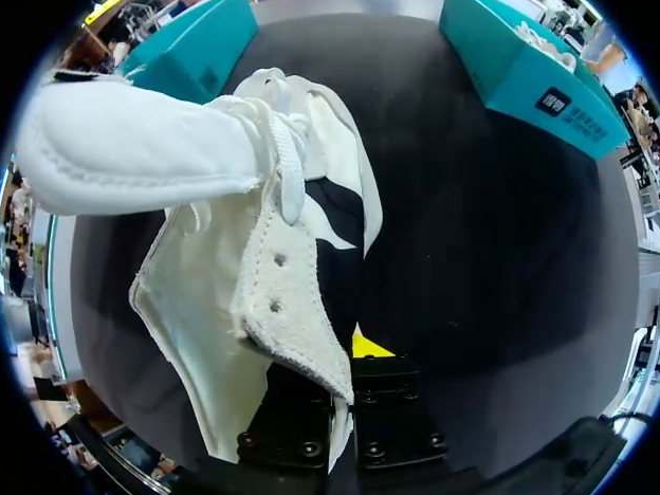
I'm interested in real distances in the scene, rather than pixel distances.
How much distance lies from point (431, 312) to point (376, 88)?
283mm

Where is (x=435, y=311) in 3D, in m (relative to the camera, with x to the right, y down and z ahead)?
(0.102, 0.063, 0.194)

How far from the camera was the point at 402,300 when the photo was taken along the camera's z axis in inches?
7.85

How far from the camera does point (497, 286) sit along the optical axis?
0.19 meters

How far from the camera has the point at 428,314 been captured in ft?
0.64

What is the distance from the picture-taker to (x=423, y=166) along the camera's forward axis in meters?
0.21

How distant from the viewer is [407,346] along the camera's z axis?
19.2cm

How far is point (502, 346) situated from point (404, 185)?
0.21 meters

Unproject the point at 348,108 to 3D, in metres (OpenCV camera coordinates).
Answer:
(0.020, -0.172, 0.236)

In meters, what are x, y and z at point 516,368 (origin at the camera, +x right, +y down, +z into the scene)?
(0.224, 0.147, 0.167)

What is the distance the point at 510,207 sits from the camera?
19.7cm

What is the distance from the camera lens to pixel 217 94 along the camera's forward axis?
264 mm

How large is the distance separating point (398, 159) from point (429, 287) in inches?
5.45

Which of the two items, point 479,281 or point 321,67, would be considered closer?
point 479,281

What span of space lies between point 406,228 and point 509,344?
7.30 inches

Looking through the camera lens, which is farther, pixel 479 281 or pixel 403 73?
pixel 403 73

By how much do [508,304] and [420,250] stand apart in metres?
0.13

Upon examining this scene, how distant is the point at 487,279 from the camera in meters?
0.19

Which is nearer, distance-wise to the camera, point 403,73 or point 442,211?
point 442,211

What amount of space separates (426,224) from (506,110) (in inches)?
9.54

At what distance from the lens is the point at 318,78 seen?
9.87 inches
